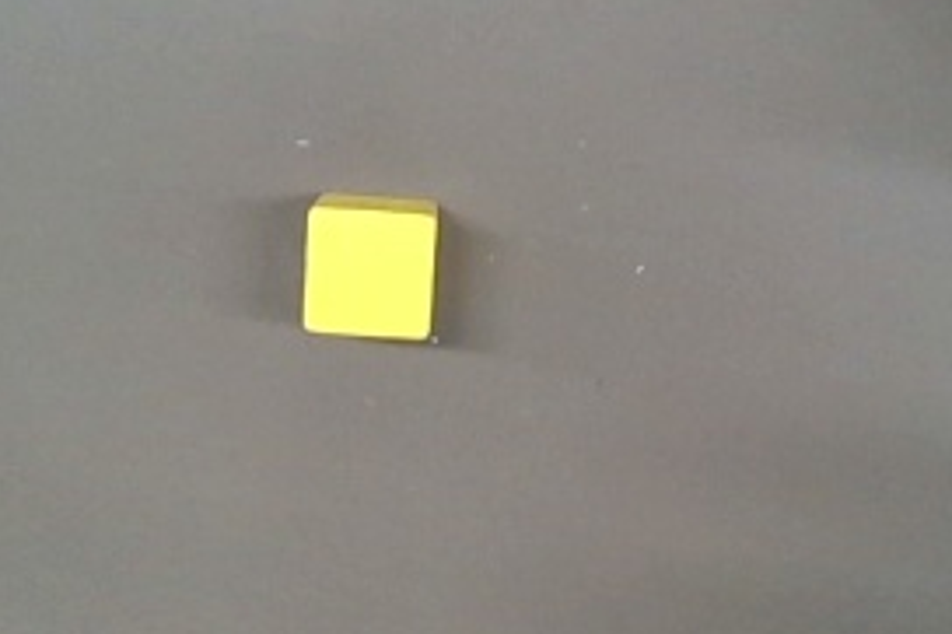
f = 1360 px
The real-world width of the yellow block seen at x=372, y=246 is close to 0.050 meters.
